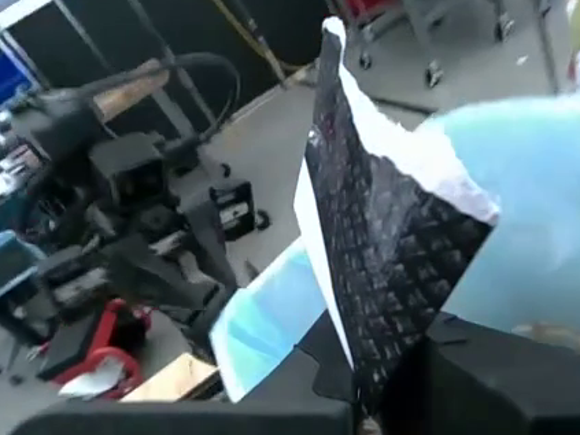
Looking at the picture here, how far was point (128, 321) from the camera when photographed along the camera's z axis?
2210 millimetres

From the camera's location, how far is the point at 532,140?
0.274 metres

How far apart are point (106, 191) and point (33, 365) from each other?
9.671 ft

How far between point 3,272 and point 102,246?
2.209 meters

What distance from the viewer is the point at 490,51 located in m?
2.790

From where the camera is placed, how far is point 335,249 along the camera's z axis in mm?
85

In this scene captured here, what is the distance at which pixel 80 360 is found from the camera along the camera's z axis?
5.988ft

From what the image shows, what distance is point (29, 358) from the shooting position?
2831 mm

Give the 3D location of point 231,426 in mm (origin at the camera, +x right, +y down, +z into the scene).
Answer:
(-5, 16, 35)

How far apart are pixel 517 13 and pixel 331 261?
11.853 ft

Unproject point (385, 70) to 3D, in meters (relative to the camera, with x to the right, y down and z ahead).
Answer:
(0.761, -1.154, 3.496)

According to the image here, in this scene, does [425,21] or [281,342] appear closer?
[281,342]

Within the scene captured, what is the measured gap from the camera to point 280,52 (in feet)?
13.816

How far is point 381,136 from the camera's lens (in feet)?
0.227

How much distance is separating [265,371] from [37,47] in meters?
4.227

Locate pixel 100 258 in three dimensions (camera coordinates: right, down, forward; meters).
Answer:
(-0.138, 0.030, 0.331)

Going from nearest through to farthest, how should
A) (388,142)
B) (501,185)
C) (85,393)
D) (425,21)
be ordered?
(388,142) < (501,185) < (85,393) < (425,21)

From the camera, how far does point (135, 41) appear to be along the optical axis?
3838mm

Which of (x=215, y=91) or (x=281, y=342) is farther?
(x=215, y=91)

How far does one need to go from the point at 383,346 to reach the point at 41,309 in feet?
9.176

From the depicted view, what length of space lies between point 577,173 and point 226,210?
266 mm

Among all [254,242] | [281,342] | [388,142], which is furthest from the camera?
[254,242]

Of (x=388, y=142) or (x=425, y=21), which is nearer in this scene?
(x=388, y=142)
